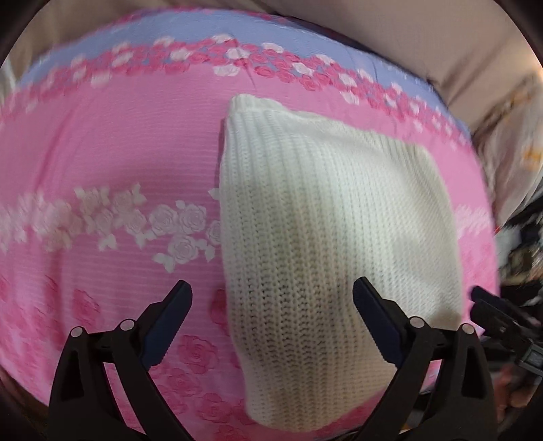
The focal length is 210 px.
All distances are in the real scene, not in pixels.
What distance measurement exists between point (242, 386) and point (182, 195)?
0.176m

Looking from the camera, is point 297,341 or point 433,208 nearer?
point 297,341

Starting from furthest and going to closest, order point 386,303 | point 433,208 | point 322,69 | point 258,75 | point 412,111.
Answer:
1. point 412,111
2. point 322,69
3. point 258,75
4. point 433,208
5. point 386,303

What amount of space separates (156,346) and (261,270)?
6.6cm

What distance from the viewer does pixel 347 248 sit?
119 mm

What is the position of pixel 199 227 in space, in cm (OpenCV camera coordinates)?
(-5.9, 0.5, 16.6)

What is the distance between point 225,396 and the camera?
131 millimetres

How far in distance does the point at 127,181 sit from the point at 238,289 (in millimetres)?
143

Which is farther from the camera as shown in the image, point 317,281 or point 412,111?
point 412,111

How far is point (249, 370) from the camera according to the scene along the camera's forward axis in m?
0.100

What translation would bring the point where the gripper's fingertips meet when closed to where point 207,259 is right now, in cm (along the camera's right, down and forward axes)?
(-5.1, -0.4, 3.1)

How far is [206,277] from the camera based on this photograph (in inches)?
6.21

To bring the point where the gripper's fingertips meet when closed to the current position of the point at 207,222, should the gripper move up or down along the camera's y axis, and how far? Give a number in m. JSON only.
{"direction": "up", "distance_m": 0.034}

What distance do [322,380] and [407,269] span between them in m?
0.101

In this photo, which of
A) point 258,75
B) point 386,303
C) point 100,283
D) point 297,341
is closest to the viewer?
point 386,303

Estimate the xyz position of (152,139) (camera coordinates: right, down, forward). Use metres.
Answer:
(-0.117, -0.081, 0.171)

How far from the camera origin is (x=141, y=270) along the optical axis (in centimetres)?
14.3

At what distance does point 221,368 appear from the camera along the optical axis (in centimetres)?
13.9

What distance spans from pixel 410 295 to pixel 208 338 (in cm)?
16.3

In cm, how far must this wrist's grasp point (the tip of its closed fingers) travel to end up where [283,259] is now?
2.4

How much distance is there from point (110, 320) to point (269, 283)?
14.3cm

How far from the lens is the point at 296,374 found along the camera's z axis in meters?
0.095

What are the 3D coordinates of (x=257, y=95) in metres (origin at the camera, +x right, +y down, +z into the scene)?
(-0.017, -0.152, 0.220)

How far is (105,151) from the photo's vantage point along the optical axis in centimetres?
15.4

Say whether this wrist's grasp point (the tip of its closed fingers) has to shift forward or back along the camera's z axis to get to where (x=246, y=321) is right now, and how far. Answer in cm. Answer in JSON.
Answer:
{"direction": "back", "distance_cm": 2.4}

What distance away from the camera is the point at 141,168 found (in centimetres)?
16.2

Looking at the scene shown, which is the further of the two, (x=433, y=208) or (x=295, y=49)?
(x=295, y=49)
